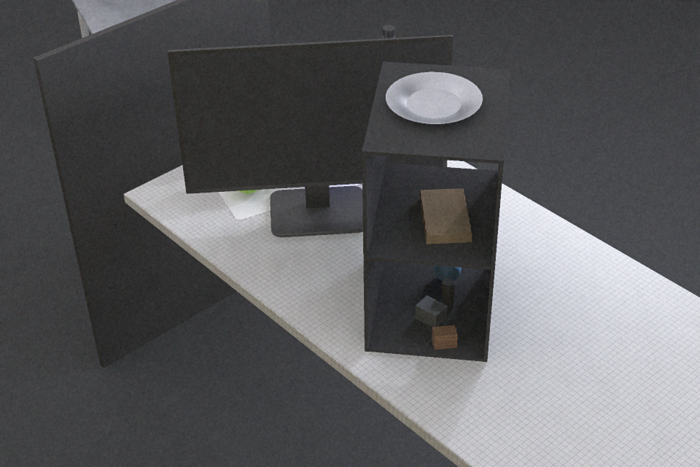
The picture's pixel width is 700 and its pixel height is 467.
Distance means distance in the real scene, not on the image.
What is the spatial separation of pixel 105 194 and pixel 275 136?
769 millimetres

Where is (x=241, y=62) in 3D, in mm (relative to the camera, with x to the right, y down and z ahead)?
(-225, -356, 2391)

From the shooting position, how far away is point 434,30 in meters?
4.95

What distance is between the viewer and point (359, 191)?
2.70m

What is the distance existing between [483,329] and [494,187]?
290 millimetres

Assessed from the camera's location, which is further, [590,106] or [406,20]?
[406,20]

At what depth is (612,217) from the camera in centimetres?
392.1

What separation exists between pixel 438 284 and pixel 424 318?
0.12 meters

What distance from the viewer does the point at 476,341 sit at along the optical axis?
7.597ft

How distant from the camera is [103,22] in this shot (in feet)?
13.45

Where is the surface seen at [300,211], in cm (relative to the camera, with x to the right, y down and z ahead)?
(-11.5, -5.1, 264.9)

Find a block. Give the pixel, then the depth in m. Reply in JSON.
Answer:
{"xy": [444, 337], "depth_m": 2.279}

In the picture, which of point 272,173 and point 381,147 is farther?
point 272,173

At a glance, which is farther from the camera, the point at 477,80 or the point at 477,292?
the point at 477,292

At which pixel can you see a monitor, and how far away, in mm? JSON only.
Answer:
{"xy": [289, 122], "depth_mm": 2494}

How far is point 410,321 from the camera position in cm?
236.4

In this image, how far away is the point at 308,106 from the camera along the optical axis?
247.2cm

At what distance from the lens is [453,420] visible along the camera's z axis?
7.092ft

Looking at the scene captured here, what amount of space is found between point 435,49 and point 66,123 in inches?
40.26
